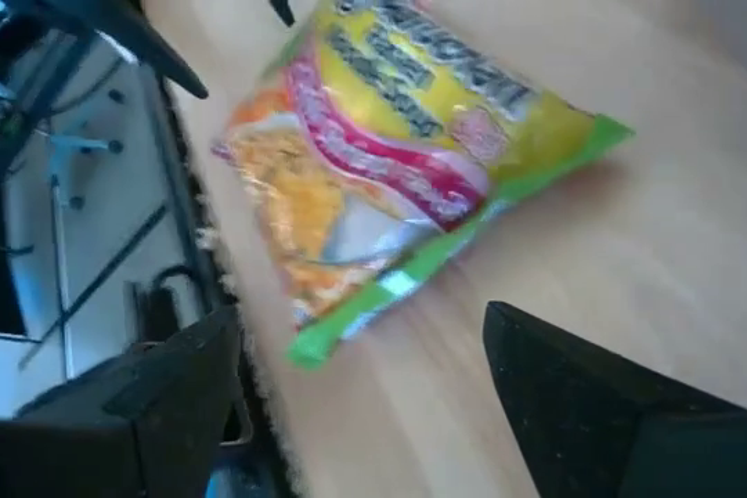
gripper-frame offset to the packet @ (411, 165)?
Right 0.7 in; up 1.2 in; forward 1.7 in
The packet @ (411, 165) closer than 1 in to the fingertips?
No
